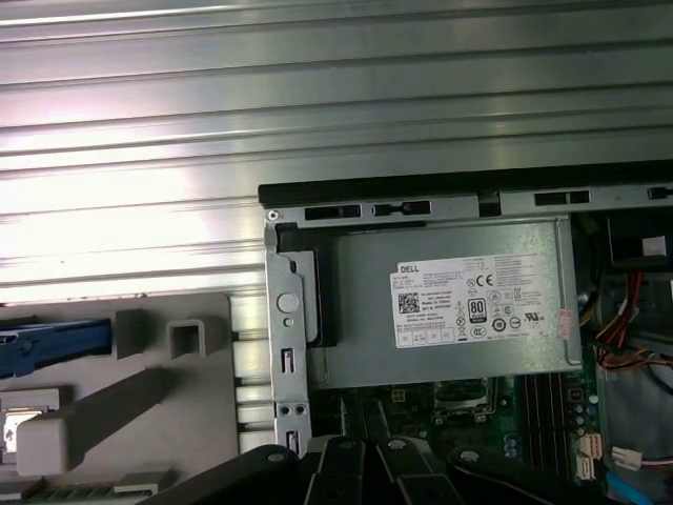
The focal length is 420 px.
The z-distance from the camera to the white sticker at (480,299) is 21 centimeters.
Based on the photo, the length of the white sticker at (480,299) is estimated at 8 centimeters.
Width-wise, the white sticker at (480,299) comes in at 4 centimeters.
